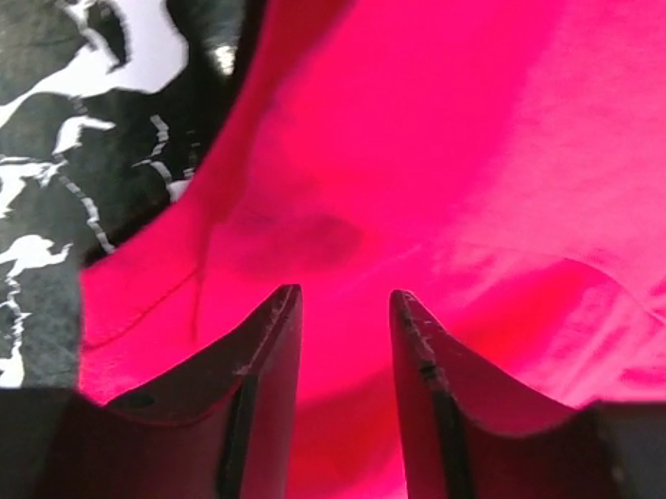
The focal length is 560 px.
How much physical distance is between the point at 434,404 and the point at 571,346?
0.489ft

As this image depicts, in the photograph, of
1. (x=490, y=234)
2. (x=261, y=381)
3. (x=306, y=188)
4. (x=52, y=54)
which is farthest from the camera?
(x=490, y=234)

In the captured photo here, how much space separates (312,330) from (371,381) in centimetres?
3.2

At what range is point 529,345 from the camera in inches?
8.36

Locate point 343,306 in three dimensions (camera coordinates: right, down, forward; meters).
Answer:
(0.004, 0.018, 0.184)

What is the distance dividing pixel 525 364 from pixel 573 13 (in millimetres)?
124

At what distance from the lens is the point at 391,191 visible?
6.67 inches

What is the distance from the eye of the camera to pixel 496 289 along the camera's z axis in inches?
8.09

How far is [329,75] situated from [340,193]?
34mm

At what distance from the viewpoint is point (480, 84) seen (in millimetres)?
163

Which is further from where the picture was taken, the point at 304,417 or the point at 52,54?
the point at 304,417

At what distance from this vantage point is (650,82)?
18.2cm

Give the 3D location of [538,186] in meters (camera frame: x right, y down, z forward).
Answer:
(0.070, -0.022, 0.189)

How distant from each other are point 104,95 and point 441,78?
0.090 meters

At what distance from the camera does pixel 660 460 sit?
3.3cm

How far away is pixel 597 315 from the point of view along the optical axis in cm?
22.1

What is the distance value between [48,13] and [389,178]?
0.096 m

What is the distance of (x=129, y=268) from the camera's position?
15.3cm

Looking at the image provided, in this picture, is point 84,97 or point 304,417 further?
point 304,417

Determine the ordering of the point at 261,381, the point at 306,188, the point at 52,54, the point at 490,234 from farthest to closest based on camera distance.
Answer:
1. the point at 490,234
2. the point at 306,188
3. the point at 52,54
4. the point at 261,381

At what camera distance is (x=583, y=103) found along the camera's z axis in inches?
7.00

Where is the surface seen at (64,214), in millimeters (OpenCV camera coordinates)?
(-67, -9, 141)

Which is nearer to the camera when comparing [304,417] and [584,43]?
[584,43]
